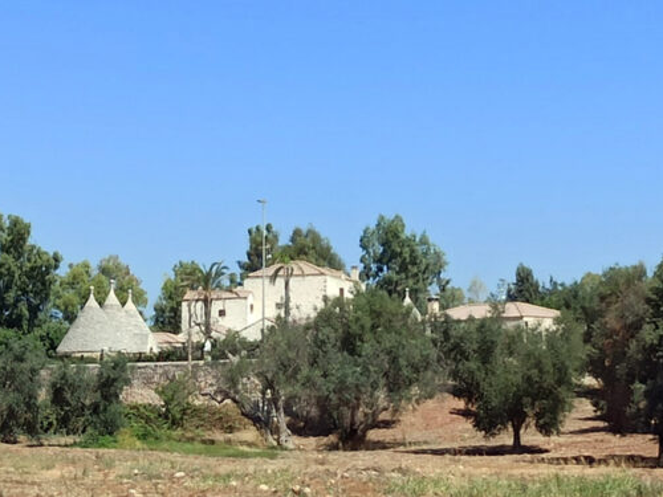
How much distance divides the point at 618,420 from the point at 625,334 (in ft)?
13.4

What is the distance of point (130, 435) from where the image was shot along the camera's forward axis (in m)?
48.1

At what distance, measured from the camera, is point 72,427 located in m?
49.5

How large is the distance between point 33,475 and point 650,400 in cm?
1823

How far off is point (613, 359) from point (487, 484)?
27781 millimetres

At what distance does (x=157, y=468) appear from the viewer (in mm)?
32004

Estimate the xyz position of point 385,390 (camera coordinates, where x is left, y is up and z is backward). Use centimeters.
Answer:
(-217, -574, -4891)

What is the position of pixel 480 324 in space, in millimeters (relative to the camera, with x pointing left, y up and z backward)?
(-5773, -2926, -46830)

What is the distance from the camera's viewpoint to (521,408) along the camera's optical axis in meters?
44.0

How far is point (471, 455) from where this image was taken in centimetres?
4207

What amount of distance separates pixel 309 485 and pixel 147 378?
3679 centimetres

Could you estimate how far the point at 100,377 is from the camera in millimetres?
49223

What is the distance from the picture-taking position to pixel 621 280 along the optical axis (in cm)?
5847

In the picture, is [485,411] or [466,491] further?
[485,411]

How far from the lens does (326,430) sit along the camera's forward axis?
5344 cm

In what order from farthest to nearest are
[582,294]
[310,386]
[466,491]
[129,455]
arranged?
[582,294] > [310,386] > [129,455] > [466,491]

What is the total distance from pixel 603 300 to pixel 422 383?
14.6m

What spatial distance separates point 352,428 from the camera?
49.1 metres

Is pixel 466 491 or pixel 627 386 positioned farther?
pixel 627 386

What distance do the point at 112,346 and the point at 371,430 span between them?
2598 cm

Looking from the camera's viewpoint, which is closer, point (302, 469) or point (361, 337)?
point (302, 469)

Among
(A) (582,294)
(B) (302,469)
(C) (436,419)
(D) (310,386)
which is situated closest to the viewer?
(B) (302,469)

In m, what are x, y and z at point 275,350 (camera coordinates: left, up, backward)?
(2.26, -4.10, -48.47)
